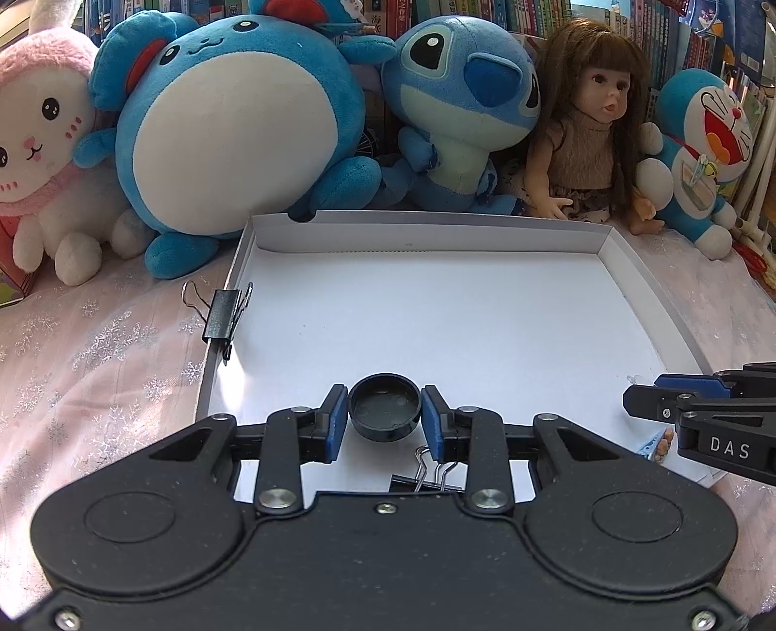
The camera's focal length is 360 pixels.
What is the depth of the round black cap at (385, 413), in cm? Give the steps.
Physical size ≈ 3.1 cm
Endpoints: (385, 373), (385, 442)
Apparent size = 442 - 373 = 69 px
Depth = focal length * physical size / apparent size = 360 * 3.1 / 69 = 16.2 cm
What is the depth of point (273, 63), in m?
0.188
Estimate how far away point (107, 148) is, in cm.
19.8
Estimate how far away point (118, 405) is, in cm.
16.2
